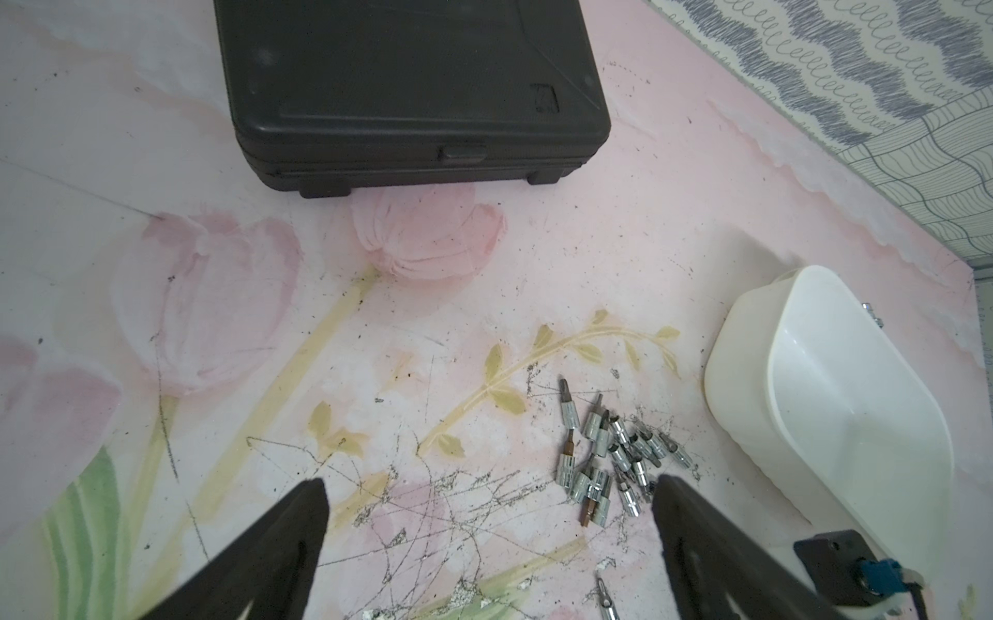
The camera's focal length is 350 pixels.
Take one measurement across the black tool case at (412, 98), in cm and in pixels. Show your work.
True size: about 22.0 cm
Endpoints: (229, 98), (603, 98)
Size in the image = 603 - 229 = 374 px
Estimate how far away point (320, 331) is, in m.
0.212
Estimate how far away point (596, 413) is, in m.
0.268
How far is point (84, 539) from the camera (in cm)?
16.1
